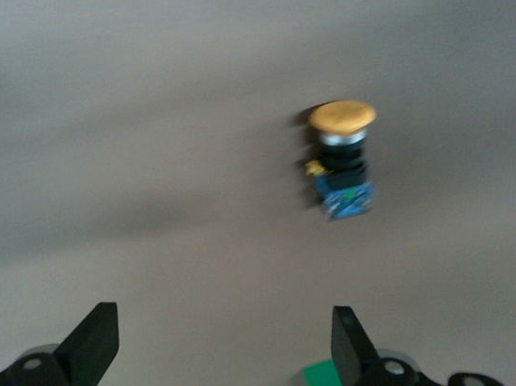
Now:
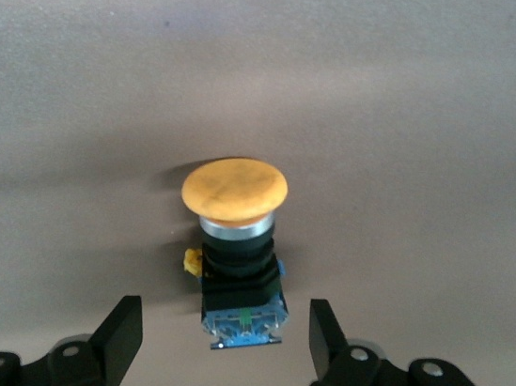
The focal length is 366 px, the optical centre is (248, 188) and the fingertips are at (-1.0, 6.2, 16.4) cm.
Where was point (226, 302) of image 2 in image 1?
[336, 186]
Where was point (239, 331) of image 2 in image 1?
[344, 205]
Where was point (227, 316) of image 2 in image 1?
[337, 196]
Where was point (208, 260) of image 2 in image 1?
[324, 161]
